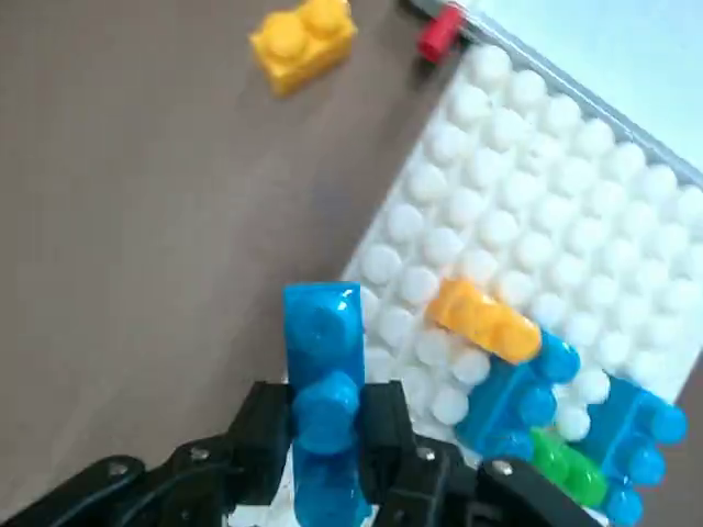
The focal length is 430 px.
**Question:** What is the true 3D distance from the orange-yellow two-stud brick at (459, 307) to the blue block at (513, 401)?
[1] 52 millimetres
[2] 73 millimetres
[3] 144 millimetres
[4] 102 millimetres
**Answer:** 2

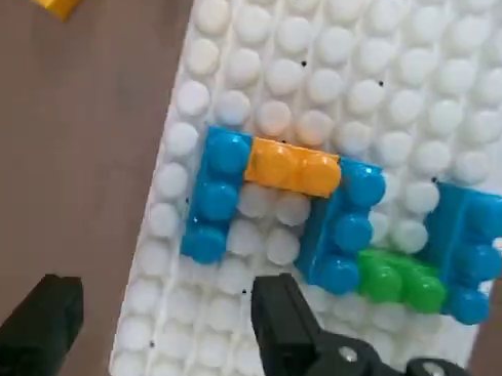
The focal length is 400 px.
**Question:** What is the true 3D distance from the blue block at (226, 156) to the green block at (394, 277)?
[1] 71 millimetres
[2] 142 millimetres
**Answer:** 2

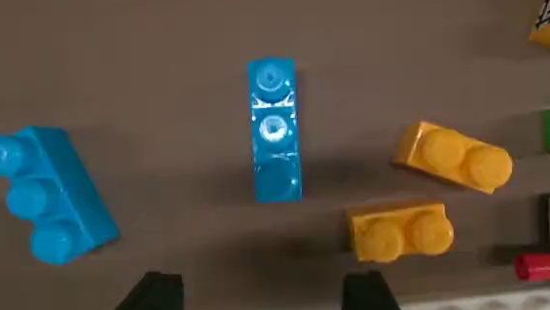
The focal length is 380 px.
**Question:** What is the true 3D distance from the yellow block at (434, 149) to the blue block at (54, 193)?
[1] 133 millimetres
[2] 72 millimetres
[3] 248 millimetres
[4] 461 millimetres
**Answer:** 3

